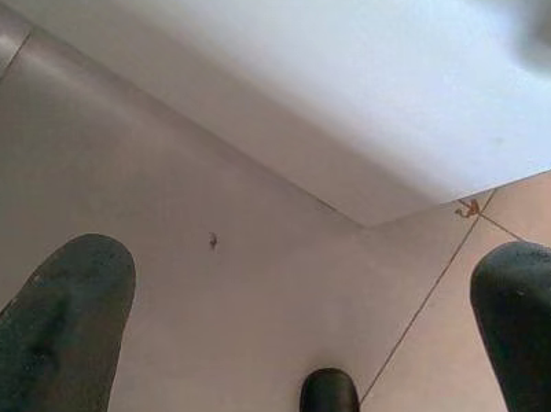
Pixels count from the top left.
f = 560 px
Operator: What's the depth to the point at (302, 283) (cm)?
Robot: Approximately 65.0cm.
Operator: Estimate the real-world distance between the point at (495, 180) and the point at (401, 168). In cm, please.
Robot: Approximately 7.2cm.
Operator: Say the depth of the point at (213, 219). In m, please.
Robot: Approximately 0.660m.
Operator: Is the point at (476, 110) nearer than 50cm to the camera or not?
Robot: Yes.
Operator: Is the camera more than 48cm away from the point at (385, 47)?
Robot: No.
